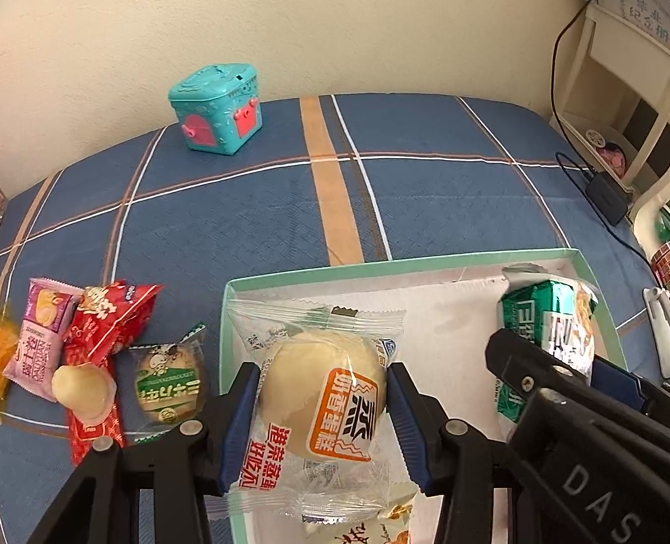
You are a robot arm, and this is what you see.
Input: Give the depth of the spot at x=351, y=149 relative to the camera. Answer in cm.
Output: 29.7 centimeters.
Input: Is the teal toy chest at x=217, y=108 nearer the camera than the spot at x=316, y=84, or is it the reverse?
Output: The closer one is the teal toy chest at x=217, y=108.
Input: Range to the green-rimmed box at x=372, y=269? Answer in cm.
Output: Estimated at 19.9 centimeters.
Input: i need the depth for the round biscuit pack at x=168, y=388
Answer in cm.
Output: That's 15.8 centimeters.
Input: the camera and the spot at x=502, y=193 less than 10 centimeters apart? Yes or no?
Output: no
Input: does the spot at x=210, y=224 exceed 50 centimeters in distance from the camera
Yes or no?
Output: no
